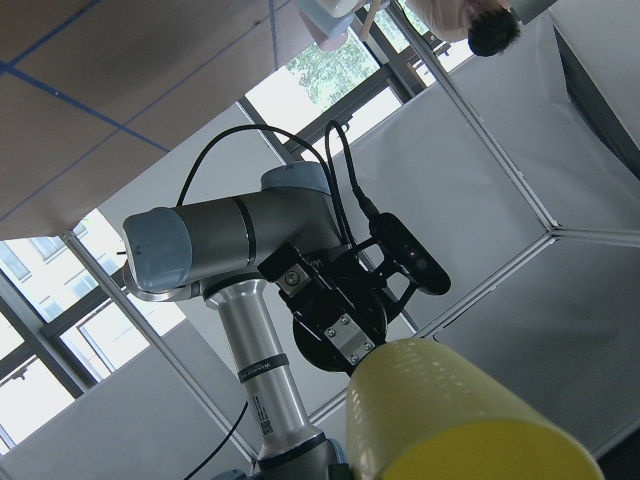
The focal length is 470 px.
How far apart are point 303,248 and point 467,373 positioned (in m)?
0.337

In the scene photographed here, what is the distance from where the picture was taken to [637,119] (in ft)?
8.777

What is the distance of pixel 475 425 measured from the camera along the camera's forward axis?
0.119 metres

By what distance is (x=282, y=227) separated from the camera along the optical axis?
0.469 metres

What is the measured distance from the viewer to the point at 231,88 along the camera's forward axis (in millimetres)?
1232

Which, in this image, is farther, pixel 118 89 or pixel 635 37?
pixel 635 37

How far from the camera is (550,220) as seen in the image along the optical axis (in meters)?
1.446

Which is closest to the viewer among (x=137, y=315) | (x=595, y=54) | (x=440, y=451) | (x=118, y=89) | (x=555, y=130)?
(x=440, y=451)

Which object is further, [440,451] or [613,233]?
[613,233]

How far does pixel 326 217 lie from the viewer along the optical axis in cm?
49.3

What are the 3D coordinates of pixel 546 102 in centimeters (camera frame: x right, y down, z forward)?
(140.4, -87.2, 288.7)

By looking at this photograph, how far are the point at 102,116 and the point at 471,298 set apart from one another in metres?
1.148

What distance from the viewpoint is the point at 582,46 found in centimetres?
265.3

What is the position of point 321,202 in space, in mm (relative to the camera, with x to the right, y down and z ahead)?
(1, -43, 498)

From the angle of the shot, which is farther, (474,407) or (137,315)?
(137,315)

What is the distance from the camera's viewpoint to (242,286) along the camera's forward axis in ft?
2.153

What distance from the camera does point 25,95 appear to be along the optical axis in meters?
0.642

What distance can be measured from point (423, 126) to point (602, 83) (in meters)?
1.089

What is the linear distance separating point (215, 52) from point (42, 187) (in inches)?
17.85

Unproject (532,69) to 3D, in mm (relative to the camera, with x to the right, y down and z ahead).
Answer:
(1290, -1055, 2826)

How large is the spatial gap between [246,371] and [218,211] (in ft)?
0.980

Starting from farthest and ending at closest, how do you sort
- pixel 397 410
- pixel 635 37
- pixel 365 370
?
pixel 635 37 > pixel 365 370 > pixel 397 410

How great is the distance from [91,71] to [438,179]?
7.469ft
